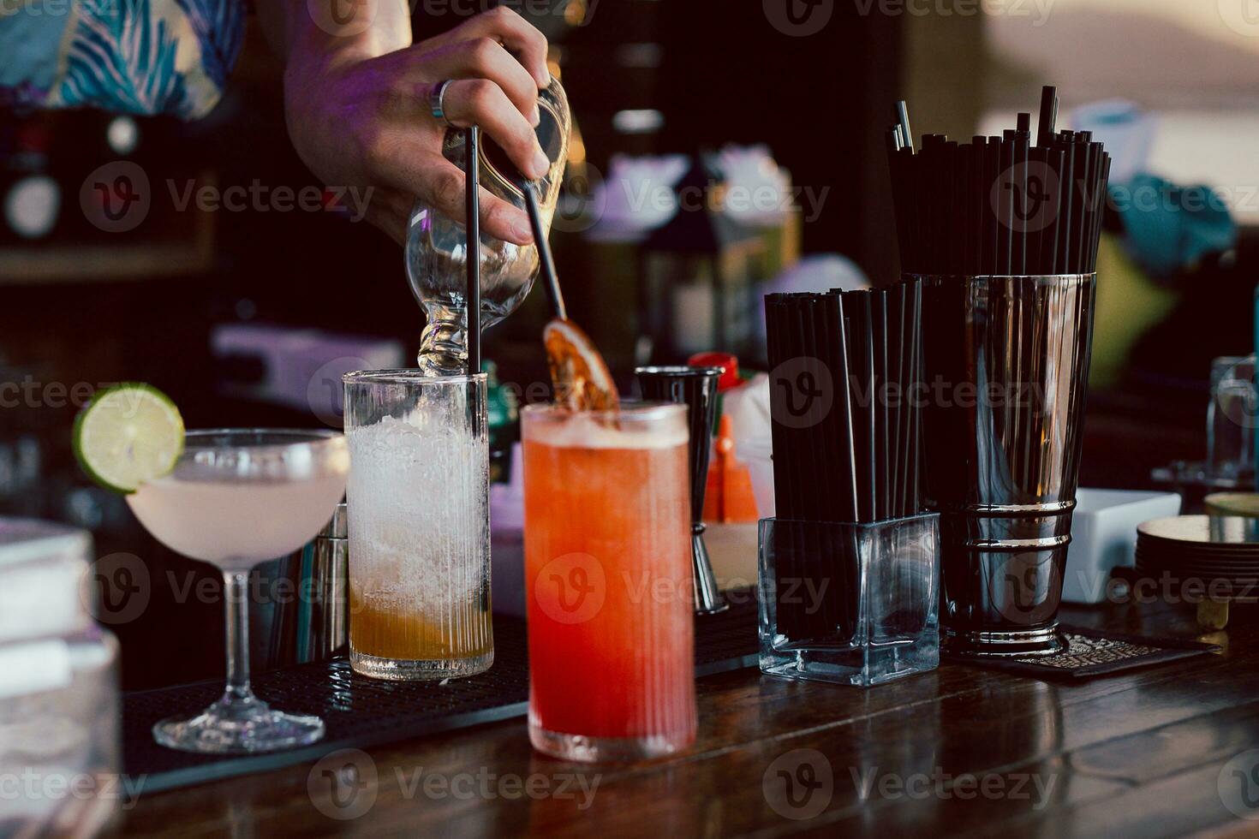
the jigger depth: 109.0 centimetres
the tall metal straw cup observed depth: 101.7 centimetres
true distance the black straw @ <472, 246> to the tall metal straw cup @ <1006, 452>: 26.2 centimetres
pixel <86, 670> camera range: 75.7 centimetres
